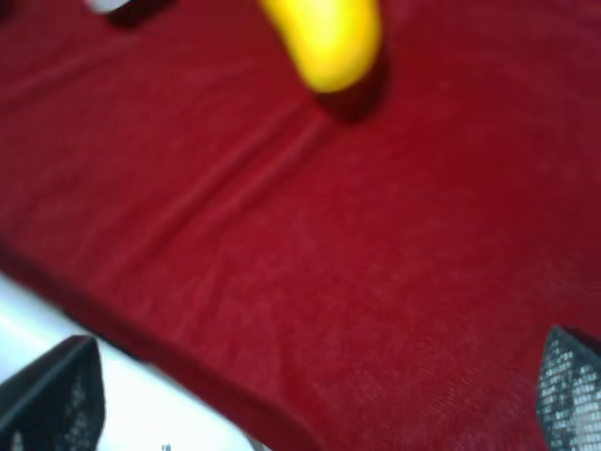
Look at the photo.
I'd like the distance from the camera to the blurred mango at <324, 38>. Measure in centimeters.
33.7
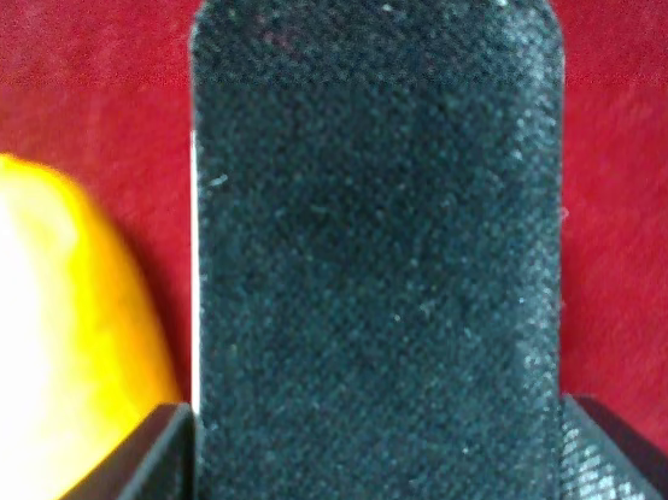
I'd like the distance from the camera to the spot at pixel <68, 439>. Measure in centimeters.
16.0
